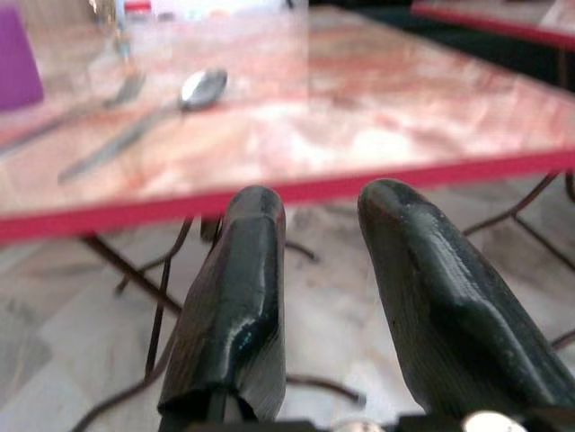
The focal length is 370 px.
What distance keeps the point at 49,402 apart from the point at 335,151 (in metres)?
0.914

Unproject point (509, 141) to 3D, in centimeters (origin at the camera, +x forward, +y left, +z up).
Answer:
(25.7, -15.6, 4.9)

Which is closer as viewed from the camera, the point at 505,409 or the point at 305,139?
the point at 505,409

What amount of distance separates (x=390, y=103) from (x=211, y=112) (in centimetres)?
16.0

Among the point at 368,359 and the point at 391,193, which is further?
the point at 368,359

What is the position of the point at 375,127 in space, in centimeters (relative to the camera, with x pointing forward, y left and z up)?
(28.9, -7.0, 6.6)

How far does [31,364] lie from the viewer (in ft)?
2.923

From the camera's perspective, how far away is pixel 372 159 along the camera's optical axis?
9.52 inches

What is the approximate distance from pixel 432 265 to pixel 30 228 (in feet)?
0.725

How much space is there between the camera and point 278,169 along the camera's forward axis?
0.236 m

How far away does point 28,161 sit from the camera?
0.849 feet

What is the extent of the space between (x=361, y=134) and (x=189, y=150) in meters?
0.128

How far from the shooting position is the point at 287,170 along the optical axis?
234mm

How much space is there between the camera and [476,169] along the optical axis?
0.238 metres

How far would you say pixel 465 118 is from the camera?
295 millimetres

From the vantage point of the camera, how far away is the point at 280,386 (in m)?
0.082

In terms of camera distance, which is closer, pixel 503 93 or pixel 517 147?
pixel 517 147

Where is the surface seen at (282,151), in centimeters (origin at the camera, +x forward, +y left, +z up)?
(25.8, 0.3, 4.2)

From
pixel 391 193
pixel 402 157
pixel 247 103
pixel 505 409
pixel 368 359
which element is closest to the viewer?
pixel 505 409

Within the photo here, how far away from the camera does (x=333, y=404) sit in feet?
2.632

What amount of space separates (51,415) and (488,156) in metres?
0.966

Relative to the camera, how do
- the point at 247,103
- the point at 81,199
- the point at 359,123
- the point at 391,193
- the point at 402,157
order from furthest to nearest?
1. the point at 247,103
2. the point at 359,123
3. the point at 402,157
4. the point at 81,199
5. the point at 391,193

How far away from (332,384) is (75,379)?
59.4cm
